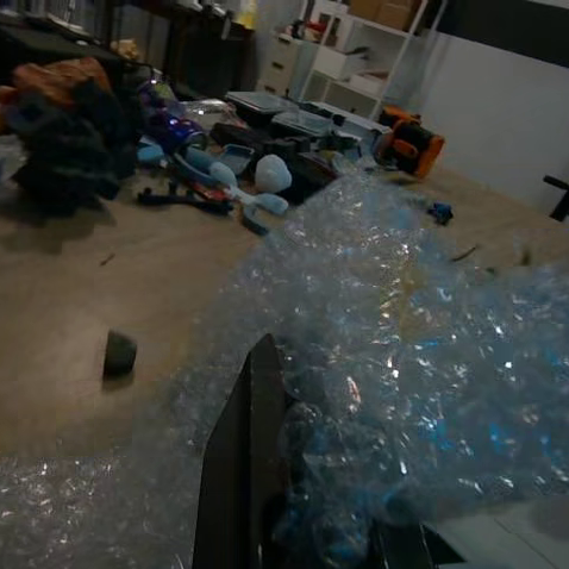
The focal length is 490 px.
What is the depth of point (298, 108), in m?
0.923
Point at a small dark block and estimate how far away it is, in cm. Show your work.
Position in the image: (117, 352)
Endpoints: (118, 376), (122, 335)
Size in pixels = √((122 − 118)² + (376 − 335)²) = 41 px
Physical size ≈ 2.5 cm
Distance from the camera = focal length × physical size ÷ size in pixels = 490 × 2.5 ÷ 41 = 29.9 cm
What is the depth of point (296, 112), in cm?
89.9
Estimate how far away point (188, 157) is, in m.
0.577
